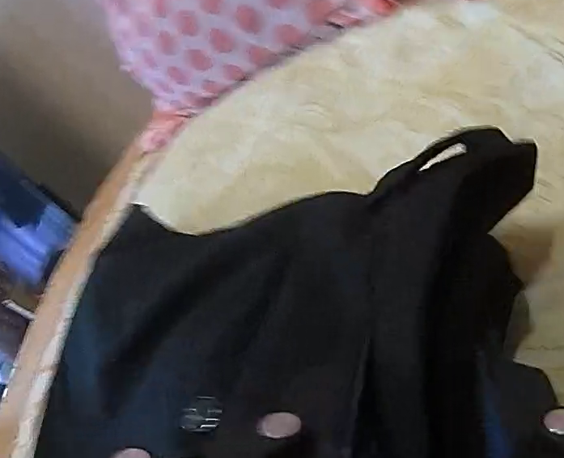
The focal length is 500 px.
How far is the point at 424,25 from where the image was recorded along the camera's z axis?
27.3 cm

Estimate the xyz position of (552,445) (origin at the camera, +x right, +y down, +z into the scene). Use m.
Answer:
(0.040, 0.036, 0.065)

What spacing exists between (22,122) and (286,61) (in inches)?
37.61

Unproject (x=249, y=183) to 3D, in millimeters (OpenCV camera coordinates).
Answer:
(-21, -29, 325)

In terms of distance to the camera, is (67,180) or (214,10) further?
(67,180)

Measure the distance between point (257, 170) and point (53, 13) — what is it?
660 millimetres

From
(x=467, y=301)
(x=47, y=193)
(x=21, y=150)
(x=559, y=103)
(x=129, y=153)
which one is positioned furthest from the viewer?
(x=21, y=150)

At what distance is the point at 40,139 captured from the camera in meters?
1.129

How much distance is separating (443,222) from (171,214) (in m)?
0.317

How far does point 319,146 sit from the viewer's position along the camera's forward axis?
0.925 ft

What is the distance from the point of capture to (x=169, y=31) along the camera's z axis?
472 mm

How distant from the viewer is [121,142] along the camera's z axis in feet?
3.232

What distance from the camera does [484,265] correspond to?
0.410 feet

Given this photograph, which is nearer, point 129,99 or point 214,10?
point 214,10

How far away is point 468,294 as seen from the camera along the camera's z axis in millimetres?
116

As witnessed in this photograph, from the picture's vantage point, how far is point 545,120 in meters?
0.163

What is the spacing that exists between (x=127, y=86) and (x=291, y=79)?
0.541m

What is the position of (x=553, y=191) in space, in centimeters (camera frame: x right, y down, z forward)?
(8.7, -1.2, 14.3)

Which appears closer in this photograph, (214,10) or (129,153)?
(214,10)

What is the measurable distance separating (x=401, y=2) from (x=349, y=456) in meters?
0.313

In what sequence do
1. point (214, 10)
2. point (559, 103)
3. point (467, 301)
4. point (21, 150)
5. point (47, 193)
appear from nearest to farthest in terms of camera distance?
point (467, 301)
point (559, 103)
point (214, 10)
point (47, 193)
point (21, 150)

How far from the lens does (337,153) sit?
0.861 ft

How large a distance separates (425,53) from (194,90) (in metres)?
0.330
